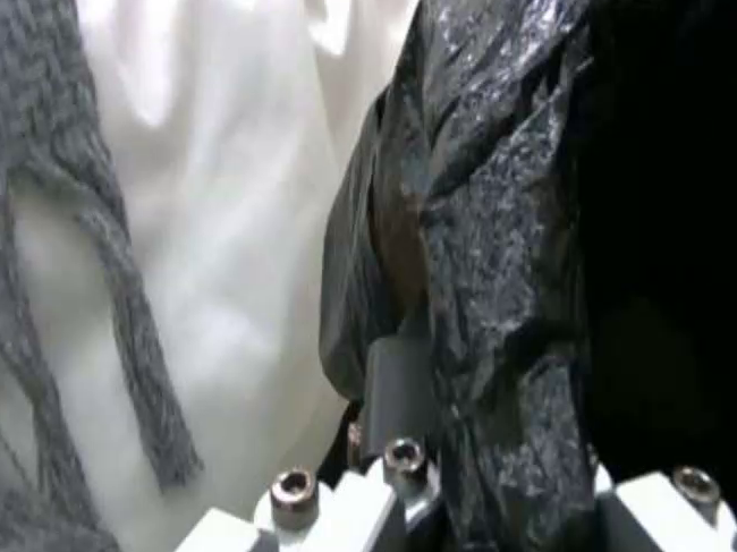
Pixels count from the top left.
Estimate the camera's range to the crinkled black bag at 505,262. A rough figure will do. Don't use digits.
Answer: nine centimetres
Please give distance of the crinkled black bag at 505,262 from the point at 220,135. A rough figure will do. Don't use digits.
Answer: thirteen centimetres
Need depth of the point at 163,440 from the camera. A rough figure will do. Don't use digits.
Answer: eighteen centimetres
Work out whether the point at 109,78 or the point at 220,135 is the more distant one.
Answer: the point at 220,135
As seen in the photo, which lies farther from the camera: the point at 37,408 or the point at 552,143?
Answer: the point at 37,408
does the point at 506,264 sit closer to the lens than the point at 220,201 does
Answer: yes
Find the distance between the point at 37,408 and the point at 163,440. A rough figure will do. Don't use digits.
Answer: four centimetres
